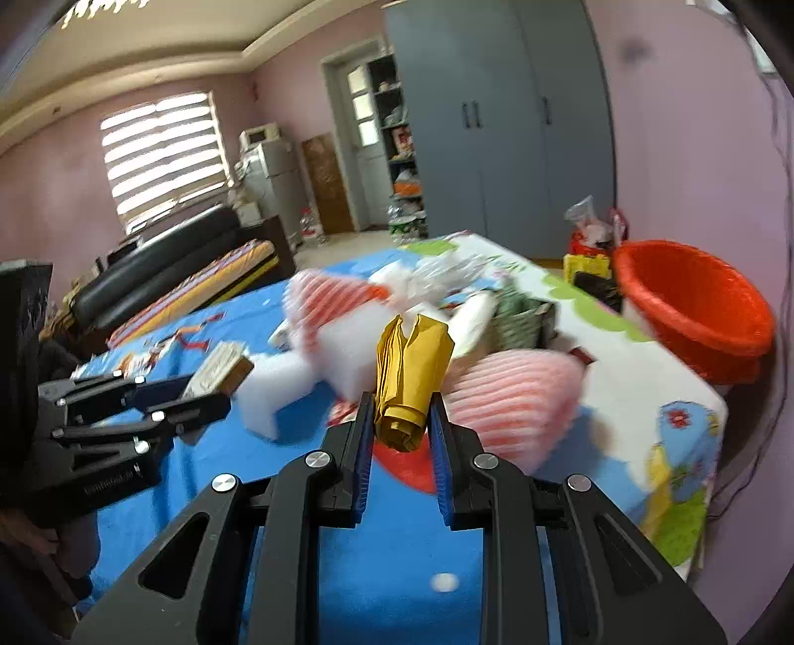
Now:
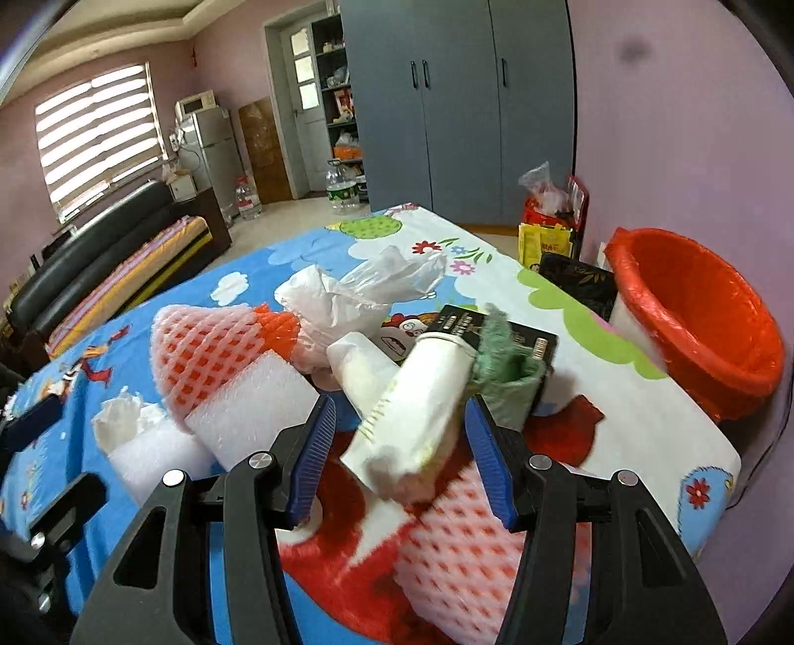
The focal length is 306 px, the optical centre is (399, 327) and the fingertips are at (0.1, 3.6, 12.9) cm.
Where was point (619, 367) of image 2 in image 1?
[612, 333]
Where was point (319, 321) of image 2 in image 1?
[401, 294]
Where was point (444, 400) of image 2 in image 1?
[478, 323]
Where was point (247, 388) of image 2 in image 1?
[360, 317]
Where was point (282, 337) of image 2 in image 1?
[379, 297]
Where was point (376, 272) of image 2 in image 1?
[439, 266]
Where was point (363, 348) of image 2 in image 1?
[431, 309]
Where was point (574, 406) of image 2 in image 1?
[573, 353]
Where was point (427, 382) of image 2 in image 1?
[469, 315]
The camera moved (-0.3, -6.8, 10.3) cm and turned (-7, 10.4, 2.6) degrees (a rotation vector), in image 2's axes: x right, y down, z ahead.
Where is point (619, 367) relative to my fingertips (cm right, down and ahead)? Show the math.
Same point in image 1: (612, 333)
Lens distortion: noticeable, but triangulation still works here
Corrected for the turn = (612, 333) rotated by (7, -10.4, -2.6) degrees = (538, 289)
Parallax in x = 538 - 619 = -81 px
Pixels from centre = 538 - 399 = 139 px
Depth = (focal length × move right - pixels from centre × move ahead) / parallax = (306 × (-0.3) - 139 × 10.3) / (-81) = (-91.8 - 1431.7) / (-81) = -1523.5 / (-81) = 18.8 cm
Right of the camera ≈ 16.8 cm
Down from the camera ≈ 3.1 cm
From the fingertips = (right, down, depth) - fingertips = (16.8, 3.1, 18.8) - (0.1, 3.6, 12.9) = (16.7, -0.5, 5.9) cm
Would closing now pinch that exact spot? no
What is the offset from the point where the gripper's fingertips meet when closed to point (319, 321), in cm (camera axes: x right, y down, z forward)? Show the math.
Same point in image 1: (401, 294)
Lens distortion: small
Corrected for the turn = (401, 294) rotated by (7, -10.4, -2.6) degrees = (342, 256)
Parallax in y = 256 - 321 = -65 px
Pixels from centre = 256 - 327 = -71 px
Depth = (focal length × move down - pixels from centre × move ahead) / parallax = (306 × (-6.8) - (-71) × 10.3) / (-65) = (-2080.8 - (-731.3)) / (-65) = -1349.5 / (-65) = 20.8 cm
Right of the camera ≈ -5.6 cm
Down from the camera ≈ -0.4 cm
From the fingertips = (right, down, depth) - fingertips = (-5.6, -0.4, 20.8) - (0.1, 3.6, 12.9) = (-5.7, -4.0, 7.9) cm
Would closing now pinch that exact spot? no
